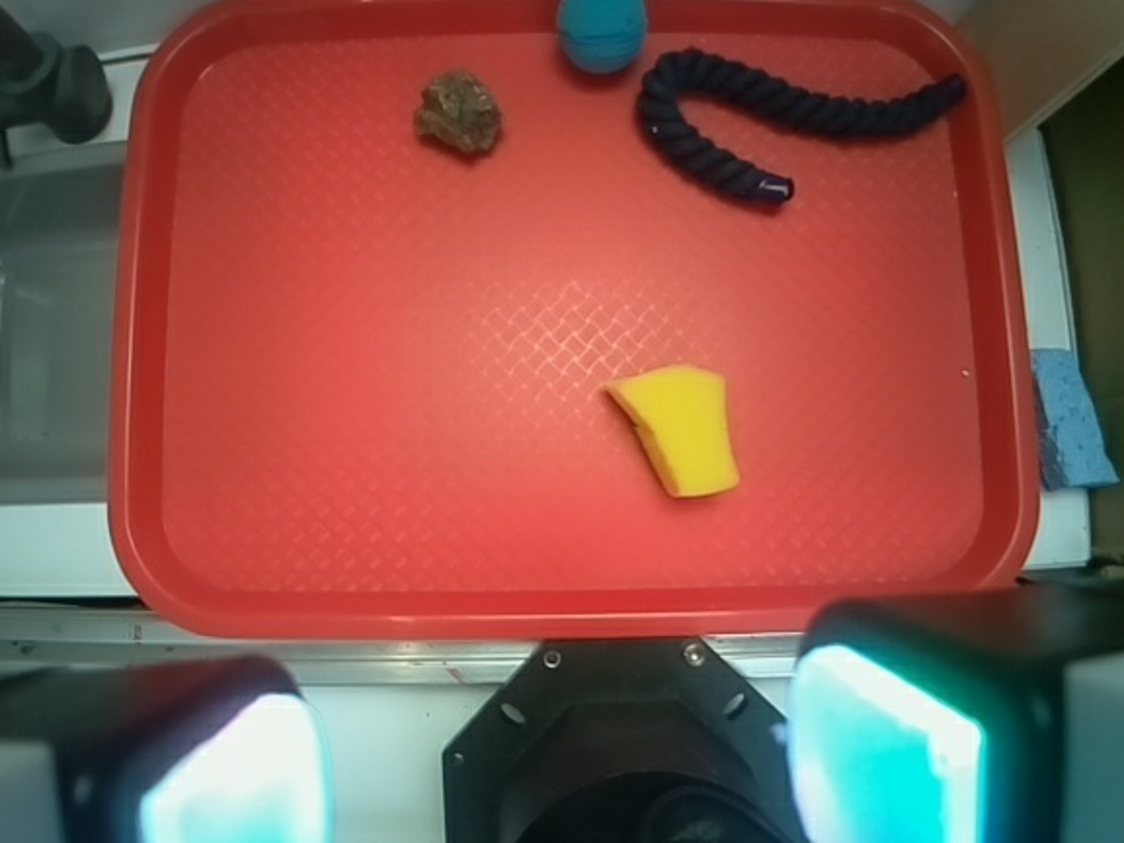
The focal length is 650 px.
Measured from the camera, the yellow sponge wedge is 10.7 inches away.
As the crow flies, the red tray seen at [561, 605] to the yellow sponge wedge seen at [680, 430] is 3.5 inches.
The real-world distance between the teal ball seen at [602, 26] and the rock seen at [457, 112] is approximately 2.8 inches.
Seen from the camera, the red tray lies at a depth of 10.8 inches.
